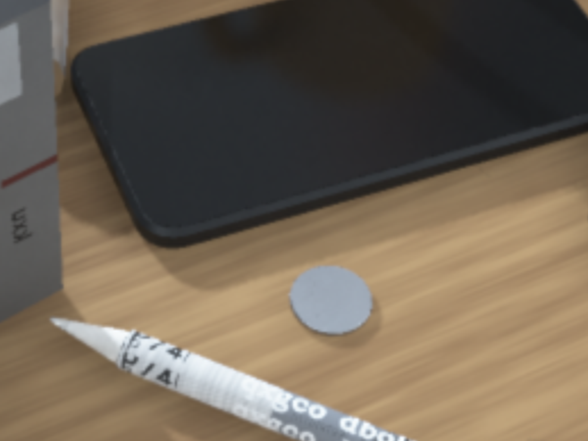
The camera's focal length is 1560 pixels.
Q1. Work out whether the spot at (146,348) or the spot at (278,53) is the more distant one.
A: the spot at (278,53) B: the spot at (146,348)
A1. A

Q2. Kindly provide the distance between the spot at (278,53) and the spot at (128,178).
A: 4.2in B: 1.5in C: 2.5in
A2. C

Q3. Please tell me the depth of the spot at (107,69) as seen from the camera.
A: 34.6in B: 8.6in C: 17.3in
A3. C

Q4. At what distance from the camera does the spot at (128,178) appear?
A: 7.9in B: 33.8in C: 16.3in
A4. C

Q5. Less than 32in from the camera: is that where the spot at (584,251) is?
A: Yes B: No
A5. A

Q6. Straight-line distance, the spot at (468,32) to the spot at (107,69)?
A: 4.2in B: 9.8in C: 2.8in D: 6.4in
A6. A

